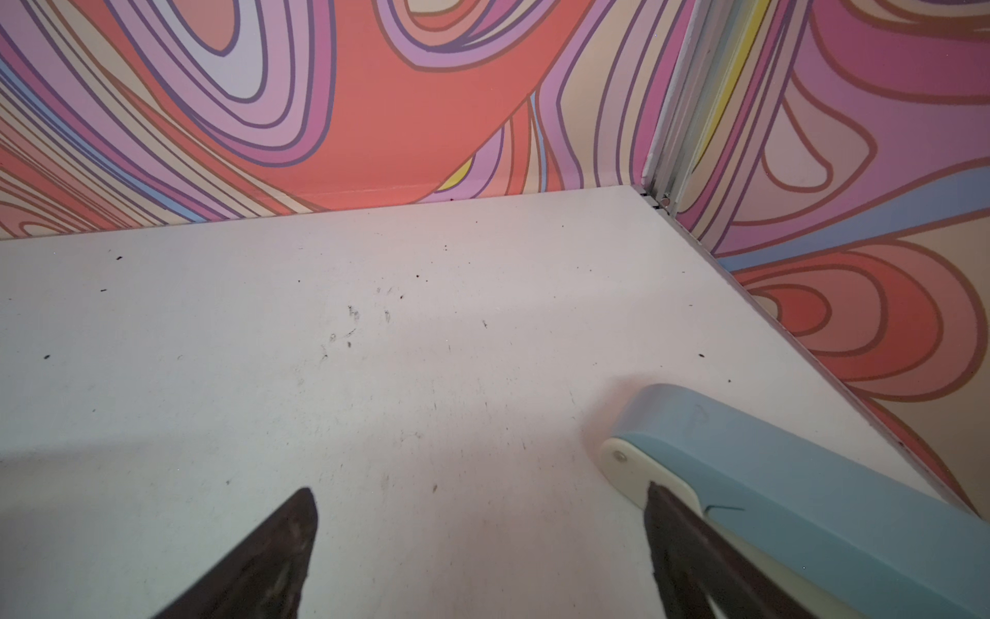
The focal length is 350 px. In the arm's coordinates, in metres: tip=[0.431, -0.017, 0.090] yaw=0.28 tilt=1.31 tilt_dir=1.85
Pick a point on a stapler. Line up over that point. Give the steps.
Stapler: pixel (803, 493)
Spot straight below the gripper: (476, 585)
Error right in the image: about 0.115 m
Error up in the image: about 0.012 m
Image right, in the arm's axes = (cos(yaw), sin(yaw)) = (cos(0.28), sin(0.28)) = (0.961, 0.276)
Image up, in the arm's axes = (-sin(yaw), cos(yaw)) = (-0.276, 0.961)
Move = error right * image right + error up * image up = 0.115 * (0.961, 0.276) + 0.012 * (-0.276, 0.961) = (0.107, 0.043) m
New position = tip + move = (0.431, -0.017) + (0.107, 0.043) = (0.538, 0.026) m
Distance to move = sqrt(0.107^2 + 0.043^2) = 0.115 m
Lined up already (within 0.02 m)? 0.115 >= 0.02, so no
